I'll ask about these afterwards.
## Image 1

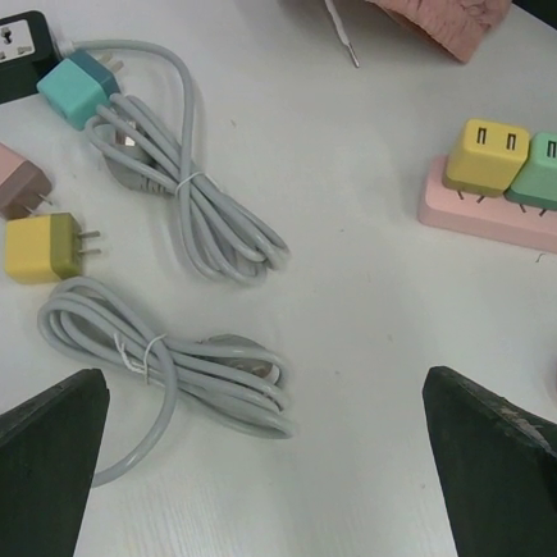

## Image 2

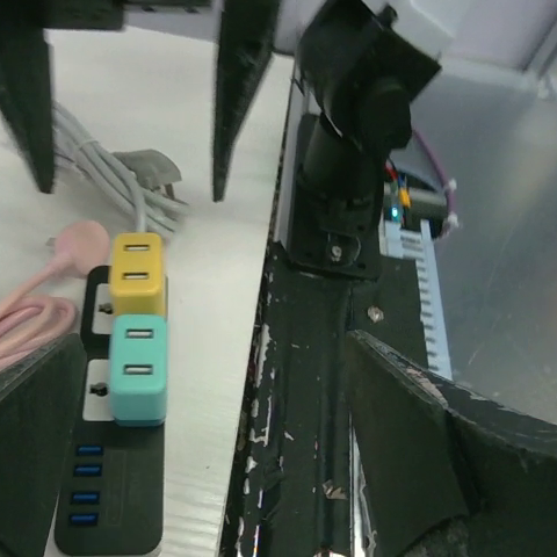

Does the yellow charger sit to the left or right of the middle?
Left.
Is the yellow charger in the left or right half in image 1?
Right.
